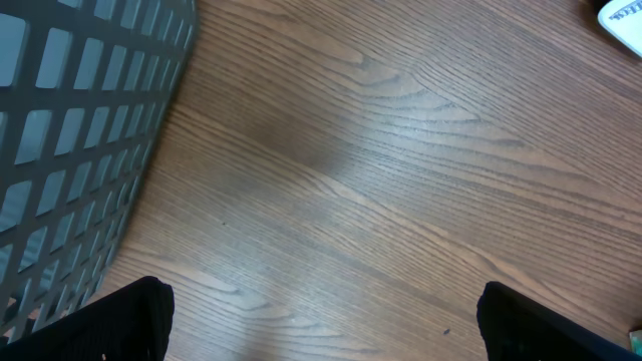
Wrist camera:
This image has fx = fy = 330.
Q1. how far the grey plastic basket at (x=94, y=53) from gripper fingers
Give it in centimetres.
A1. around 16 cm

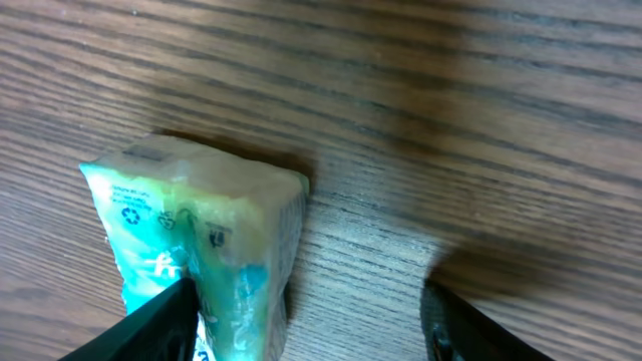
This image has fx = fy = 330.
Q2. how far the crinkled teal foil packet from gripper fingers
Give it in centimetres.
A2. around 4 cm

